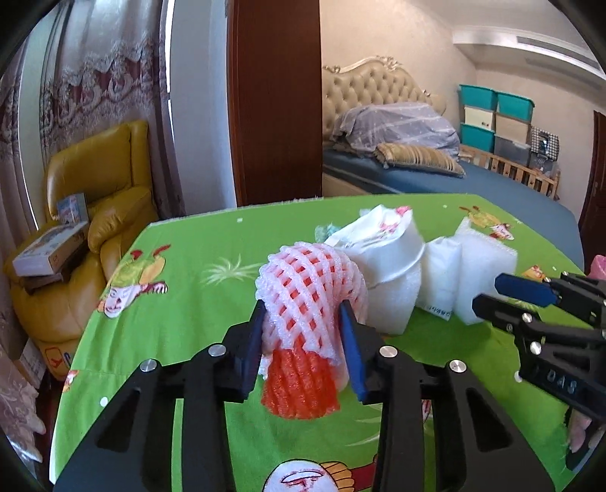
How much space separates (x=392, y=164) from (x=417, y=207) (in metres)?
0.979

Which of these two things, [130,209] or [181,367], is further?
[130,209]

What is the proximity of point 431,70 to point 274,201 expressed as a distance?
306.2cm

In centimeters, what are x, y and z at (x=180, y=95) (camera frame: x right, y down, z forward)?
(-70.1, -87.1, 96.3)

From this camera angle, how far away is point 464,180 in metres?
1.156

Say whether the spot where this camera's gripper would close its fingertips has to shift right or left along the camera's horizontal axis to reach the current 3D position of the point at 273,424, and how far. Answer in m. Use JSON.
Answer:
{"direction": "left", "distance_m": 0.020}

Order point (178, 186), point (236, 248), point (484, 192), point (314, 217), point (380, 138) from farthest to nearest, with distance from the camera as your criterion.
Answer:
point (380, 138) → point (178, 186) → point (484, 192) → point (314, 217) → point (236, 248)

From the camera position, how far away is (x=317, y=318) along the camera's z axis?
101 mm

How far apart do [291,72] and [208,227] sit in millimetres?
509

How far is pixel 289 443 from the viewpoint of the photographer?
0.110 metres

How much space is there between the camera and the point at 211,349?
2.96 inches

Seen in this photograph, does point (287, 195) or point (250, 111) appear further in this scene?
point (287, 195)

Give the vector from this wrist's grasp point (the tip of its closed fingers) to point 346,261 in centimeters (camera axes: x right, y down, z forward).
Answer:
(2.4, -2.8, 0.2)

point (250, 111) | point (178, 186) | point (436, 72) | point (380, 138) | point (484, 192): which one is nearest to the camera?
point (250, 111)

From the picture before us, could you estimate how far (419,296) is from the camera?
0.191m

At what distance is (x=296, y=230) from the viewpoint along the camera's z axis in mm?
343

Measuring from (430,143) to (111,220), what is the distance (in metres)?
2.153

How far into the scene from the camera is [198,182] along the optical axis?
1.284 metres

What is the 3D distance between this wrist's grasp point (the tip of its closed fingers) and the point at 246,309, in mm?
100

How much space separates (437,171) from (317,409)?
1480mm

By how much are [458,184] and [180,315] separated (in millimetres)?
1364

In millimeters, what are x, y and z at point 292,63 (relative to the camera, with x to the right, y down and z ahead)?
(-35, -531, 509)

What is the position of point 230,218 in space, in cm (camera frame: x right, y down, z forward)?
(-12.7, -5.4, 38.4)

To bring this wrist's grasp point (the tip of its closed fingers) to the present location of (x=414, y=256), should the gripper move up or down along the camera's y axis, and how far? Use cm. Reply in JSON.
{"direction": "up", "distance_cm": 3.1}

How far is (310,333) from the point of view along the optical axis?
0.311 ft

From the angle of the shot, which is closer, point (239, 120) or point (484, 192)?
point (239, 120)

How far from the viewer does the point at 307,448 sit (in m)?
0.106
